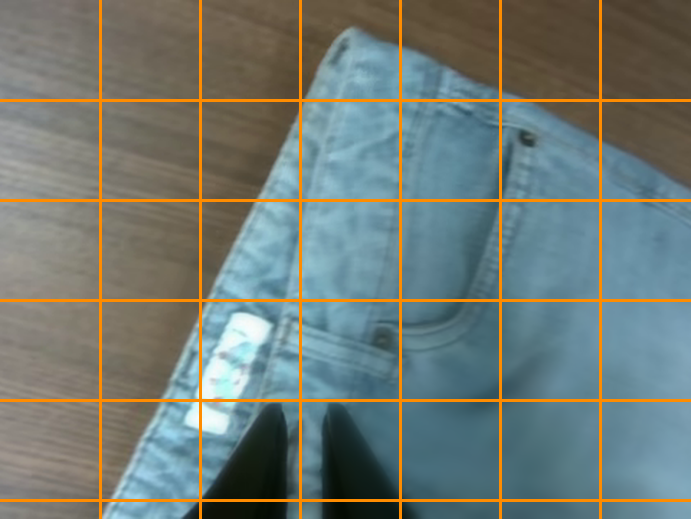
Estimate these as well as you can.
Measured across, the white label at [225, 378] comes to 1.8 cm.
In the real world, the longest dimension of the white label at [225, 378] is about 5.2 cm.
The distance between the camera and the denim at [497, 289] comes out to 22.1 cm.
